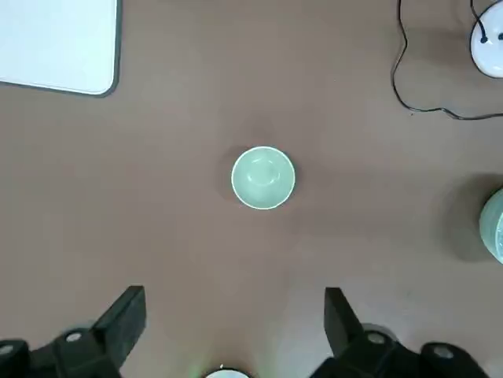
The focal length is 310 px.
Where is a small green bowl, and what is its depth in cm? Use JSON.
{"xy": [262, 176], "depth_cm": 61.5}
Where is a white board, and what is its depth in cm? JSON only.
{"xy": [60, 45], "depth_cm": 56.3}
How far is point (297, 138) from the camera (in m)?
0.616
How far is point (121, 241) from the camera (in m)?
0.652
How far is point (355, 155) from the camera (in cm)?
62.4
